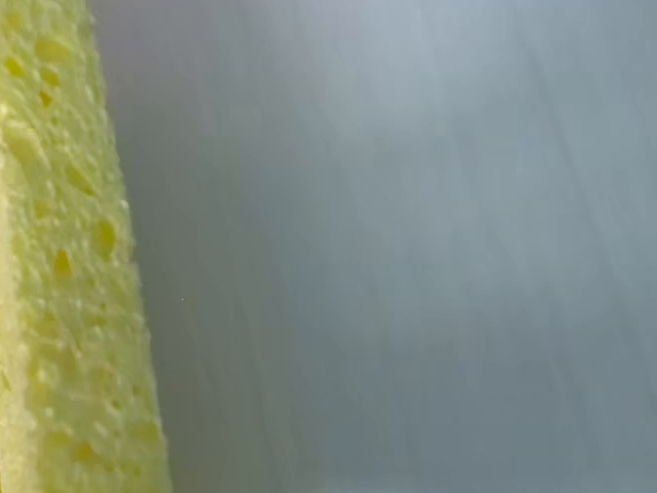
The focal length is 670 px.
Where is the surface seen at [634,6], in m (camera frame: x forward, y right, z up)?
(0.108, 0.038, 0.030)

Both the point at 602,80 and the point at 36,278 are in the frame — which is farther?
the point at 602,80

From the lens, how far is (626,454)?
10.7 cm

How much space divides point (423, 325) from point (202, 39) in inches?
2.60

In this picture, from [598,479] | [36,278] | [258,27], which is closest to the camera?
[36,278]

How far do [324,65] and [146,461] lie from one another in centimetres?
7.4

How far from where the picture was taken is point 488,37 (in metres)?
0.12

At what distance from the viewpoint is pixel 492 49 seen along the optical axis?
114 millimetres

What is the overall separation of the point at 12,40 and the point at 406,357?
0.08m

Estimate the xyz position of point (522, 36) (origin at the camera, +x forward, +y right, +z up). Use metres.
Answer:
(0.113, 0.026, 0.029)

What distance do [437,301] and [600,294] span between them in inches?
0.82

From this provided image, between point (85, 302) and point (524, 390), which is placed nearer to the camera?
point (85, 302)

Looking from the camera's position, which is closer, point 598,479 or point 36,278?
point 36,278

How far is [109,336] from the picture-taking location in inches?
3.16

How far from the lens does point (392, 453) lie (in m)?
0.12

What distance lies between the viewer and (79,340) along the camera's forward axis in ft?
0.26

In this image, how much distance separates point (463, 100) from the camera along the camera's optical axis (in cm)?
11.6

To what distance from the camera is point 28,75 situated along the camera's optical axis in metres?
0.08

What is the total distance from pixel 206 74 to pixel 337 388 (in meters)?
0.06

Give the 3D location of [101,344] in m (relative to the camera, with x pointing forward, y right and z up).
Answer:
(0.080, -0.028, -0.011)

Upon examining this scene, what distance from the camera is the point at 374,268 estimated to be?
0.12 m

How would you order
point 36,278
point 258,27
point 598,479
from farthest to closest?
point 258,27 → point 598,479 → point 36,278

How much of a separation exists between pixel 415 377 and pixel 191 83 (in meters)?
0.07
